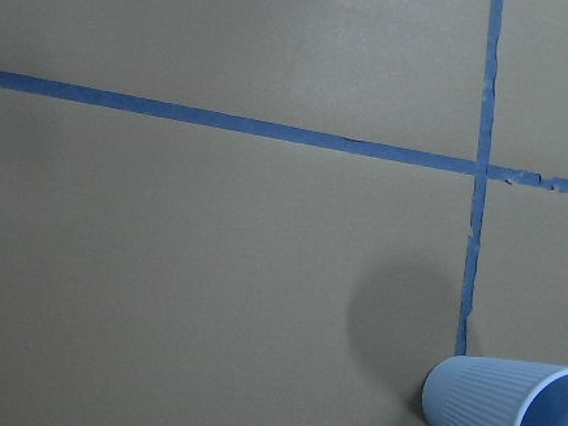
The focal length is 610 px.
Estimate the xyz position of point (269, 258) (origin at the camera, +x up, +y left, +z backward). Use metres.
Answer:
(-0.029, 0.010, -0.388)

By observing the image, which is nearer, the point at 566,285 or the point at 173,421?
the point at 173,421

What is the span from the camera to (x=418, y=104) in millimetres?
424

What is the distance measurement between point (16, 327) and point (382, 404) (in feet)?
0.78

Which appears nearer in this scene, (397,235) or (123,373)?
(123,373)

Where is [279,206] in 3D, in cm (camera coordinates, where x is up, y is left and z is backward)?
(0.4, 0.3, -39.2)

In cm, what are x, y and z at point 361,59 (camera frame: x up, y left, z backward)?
(10.3, -5.2, -41.3)

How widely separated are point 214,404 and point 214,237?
0.10 meters

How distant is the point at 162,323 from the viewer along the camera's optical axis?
36.6cm

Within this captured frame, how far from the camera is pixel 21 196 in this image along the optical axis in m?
0.35

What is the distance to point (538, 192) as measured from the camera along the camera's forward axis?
0.45 metres

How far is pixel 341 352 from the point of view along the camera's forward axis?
0.40 meters

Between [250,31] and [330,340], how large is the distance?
0.21m

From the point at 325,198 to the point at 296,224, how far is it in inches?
1.03

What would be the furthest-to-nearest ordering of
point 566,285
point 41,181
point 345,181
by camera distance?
point 566,285 → point 345,181 → point 41,181

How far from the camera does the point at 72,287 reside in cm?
35.2

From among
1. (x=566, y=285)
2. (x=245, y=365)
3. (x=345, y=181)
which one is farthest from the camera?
(x=566, y=285)

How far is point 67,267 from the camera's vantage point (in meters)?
0.35

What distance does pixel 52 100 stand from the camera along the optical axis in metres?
0.35

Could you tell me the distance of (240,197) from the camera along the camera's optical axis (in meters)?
0.38

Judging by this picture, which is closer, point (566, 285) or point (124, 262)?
point (124, 262)

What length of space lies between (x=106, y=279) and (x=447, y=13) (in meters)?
0.29

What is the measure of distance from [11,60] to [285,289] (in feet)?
0.72
